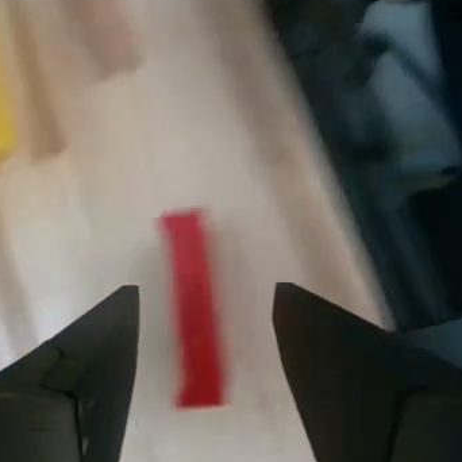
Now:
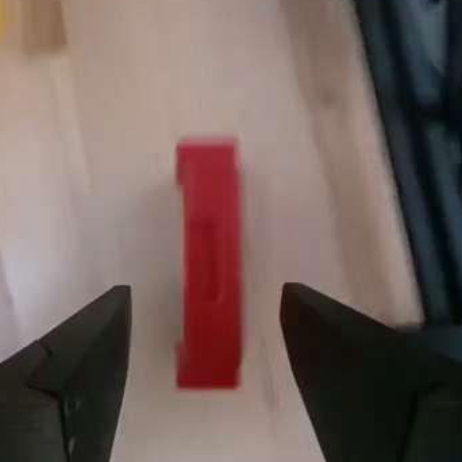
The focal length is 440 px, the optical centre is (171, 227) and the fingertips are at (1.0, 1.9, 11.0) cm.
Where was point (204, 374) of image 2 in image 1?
[199, 396]
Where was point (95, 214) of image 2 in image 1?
[103, 273]
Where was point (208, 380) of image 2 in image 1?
[202, 400]
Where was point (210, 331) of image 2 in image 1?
[201, 361]
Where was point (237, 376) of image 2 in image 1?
[227, 395]
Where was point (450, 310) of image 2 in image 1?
[411, 317]
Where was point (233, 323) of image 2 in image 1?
[220, 354]
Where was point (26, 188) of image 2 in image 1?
[46, 263]
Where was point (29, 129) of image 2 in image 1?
[44, 217]
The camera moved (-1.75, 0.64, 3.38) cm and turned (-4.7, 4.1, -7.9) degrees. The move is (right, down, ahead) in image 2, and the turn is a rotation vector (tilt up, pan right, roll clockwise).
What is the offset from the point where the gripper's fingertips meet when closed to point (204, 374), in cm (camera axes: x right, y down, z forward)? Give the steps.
Match in image 1: (199, 396)
Lens distortion: small
Corrected for the turn = (199, 396) rotated by (4.7, -4.1, 7.9) degrees = (147, 356)
Parallax in x = 147 - 204 = -57 px
Pixels from centre = 147 - 171 = -24 px
Depth = (focal length × move right - pixels from centre × move ahead) / parallax = (440 × (-1.75) - (-24) × 3.38) / (-57) = (-770 - (-81.12)) / (-57) = -688.88 / (-57) = 12.1 cm
Right of the camera = (x - centre x) × depth / focal length = (204 - 171) × 12.1 / 440 = 0.9 cm
Down from the camera = (y - centre y) × depth / focal length = (374 - 227) × 12.1 / 440 = 4.0 cm
Offset = (right, down, depth) - fingertips = (0.9, 4.0, 12.1) - (1.0, 1.9, 11.0) = (-0.1, 2.1, 1.1) cm
Is that point where the fingertips would close? no
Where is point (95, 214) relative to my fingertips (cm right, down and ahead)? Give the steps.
Match in image 1: (103, 273)
Lens distortion: small
Corrected for the turn = (103, 273) rotated by (4.7, -4.1, 7.9) degrees = (68, 225)
Parallax in x = 68 - 95 = -27 px
Pixels from centre = 68 - 171 = -103 px
Depth = (focal length × move right - pixels from centre × move ahead) / parallax = (440 × (-1.75) - (-103) × 3.38) / (-27) = (-770 - (-348.14)) / (-27) = -421.86 / (-27) = 15.6 cm
Right of the camera = (x - centre x) × depth / focal length = (95 - 171) × 15.6 / 440 = -2.7 cm
Down from the camera = (y - centre y) × depth / focal length = (214 - 227) × 15.6 / 440 = -0.5 cm
Offset = (right, down, depth) - fingertips = (-2.7, -0.5, 15.6) - (1.0, 1.9, 11.0) = (-3.7, -2.4, 4.6) cm
Is that point where the fingertips would close? no
